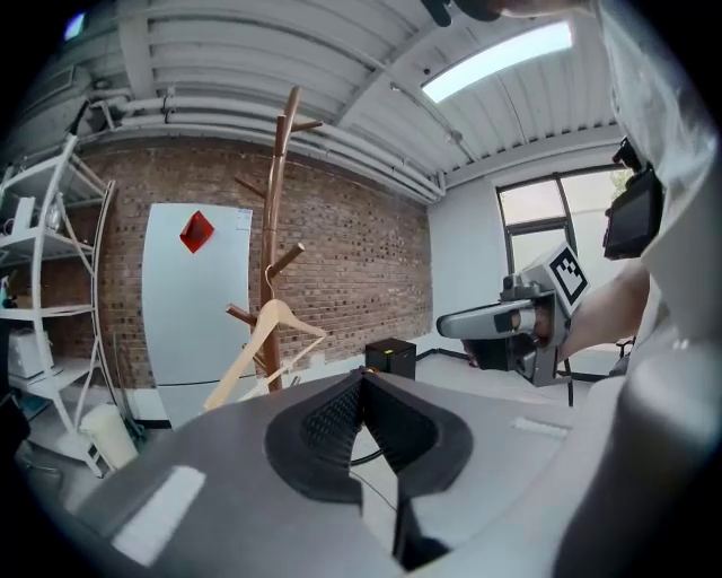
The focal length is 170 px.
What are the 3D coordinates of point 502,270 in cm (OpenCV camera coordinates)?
(190.6, -22.4, 187.4)

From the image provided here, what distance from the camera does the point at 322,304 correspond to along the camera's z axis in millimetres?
1606

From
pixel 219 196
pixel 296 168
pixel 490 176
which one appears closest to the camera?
pixel 219 196

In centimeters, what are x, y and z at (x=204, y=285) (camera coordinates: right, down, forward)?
(-69.1, -0.9, 60.6)

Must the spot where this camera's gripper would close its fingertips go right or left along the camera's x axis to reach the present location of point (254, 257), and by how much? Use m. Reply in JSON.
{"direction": "left", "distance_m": 0.868}

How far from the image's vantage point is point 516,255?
1.88m

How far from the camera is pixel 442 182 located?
2.21 m

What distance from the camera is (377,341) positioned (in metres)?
2.00

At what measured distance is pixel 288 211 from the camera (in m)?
1.41

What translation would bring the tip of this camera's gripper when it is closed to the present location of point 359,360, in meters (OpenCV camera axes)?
(-0.011, 0.785, 1.737)

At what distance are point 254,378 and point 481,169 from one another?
326.6cm

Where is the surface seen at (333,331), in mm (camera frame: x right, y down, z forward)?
(-263, 445, 1667)

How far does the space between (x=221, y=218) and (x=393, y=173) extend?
1901 mm

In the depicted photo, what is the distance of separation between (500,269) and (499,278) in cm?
12.2

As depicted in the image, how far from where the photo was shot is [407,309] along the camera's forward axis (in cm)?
234.4

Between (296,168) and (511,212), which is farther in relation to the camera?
(511,212)

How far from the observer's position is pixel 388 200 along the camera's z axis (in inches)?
85.45

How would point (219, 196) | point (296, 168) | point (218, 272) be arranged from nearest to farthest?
point (218, 272)
point (219, 196)
point (296, 168)

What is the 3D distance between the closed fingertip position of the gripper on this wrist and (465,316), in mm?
124

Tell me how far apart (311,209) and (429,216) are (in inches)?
82.72

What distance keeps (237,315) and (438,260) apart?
2863 mm

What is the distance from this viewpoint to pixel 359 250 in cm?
186.9

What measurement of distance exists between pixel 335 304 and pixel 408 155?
216.8 centimetres

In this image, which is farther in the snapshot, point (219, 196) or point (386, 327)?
point (386, 327)

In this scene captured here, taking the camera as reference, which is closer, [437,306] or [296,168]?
[296,168]

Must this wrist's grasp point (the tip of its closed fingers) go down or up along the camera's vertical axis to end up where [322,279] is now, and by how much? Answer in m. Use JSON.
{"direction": "up", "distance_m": 0.128}

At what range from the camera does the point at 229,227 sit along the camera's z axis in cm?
66.9
